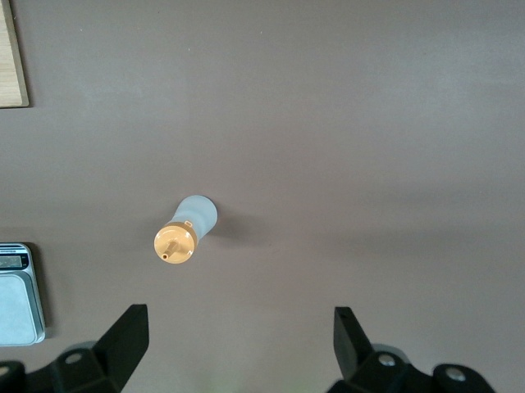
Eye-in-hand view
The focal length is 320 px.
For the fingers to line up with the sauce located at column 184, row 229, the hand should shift 9.0 centimetres left.
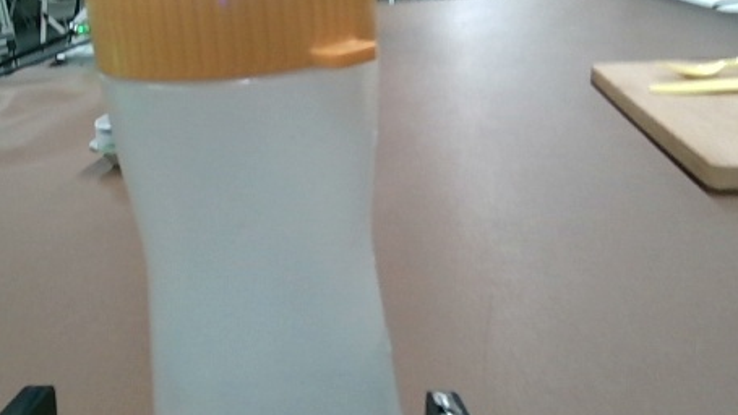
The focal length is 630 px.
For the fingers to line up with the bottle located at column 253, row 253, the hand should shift 0.5 centimetres right.
